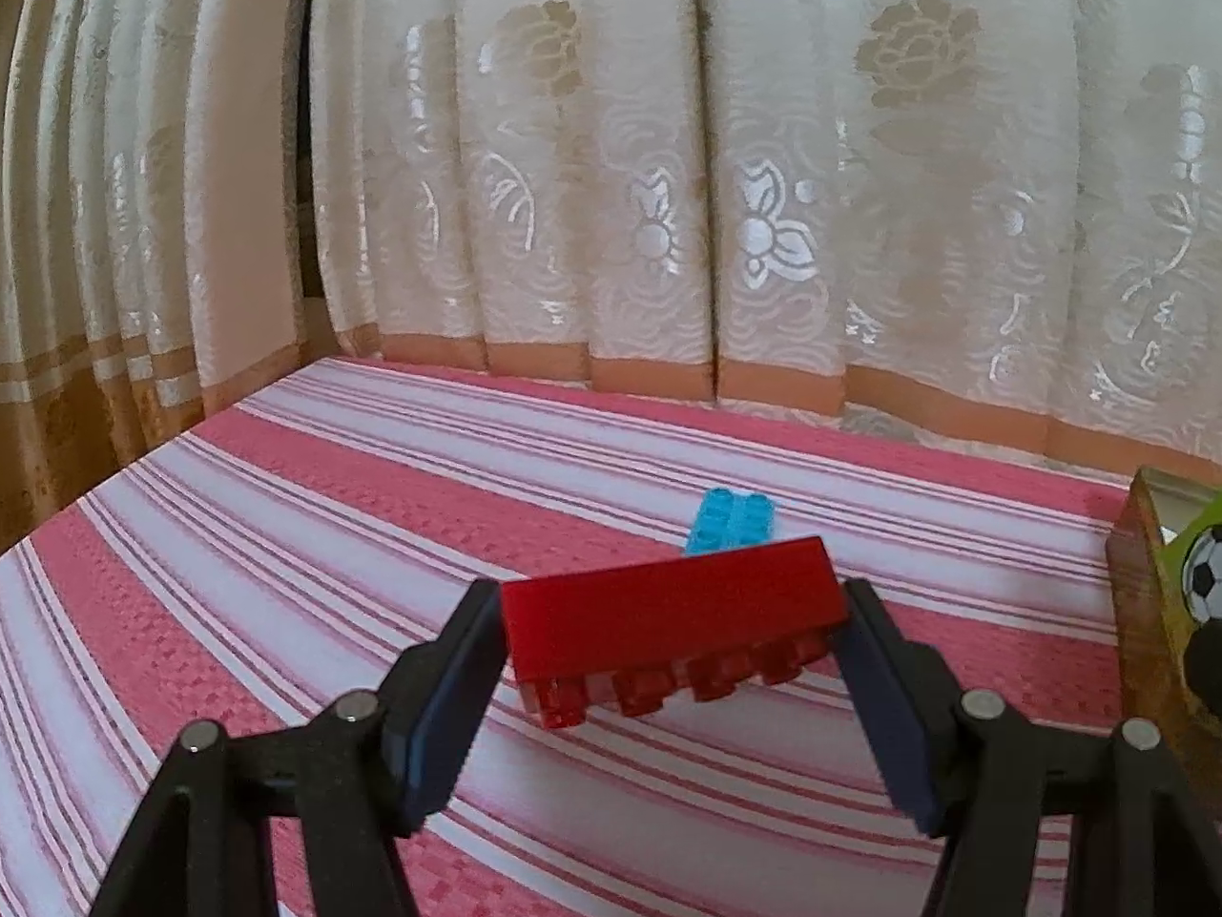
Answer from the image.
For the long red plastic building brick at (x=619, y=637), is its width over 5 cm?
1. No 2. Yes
1.
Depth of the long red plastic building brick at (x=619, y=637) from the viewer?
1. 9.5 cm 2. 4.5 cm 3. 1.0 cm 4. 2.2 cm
1.
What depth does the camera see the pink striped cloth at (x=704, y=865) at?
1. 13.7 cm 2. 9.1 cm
1.
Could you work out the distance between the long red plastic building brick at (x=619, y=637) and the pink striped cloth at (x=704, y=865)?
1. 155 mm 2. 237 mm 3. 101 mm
3.
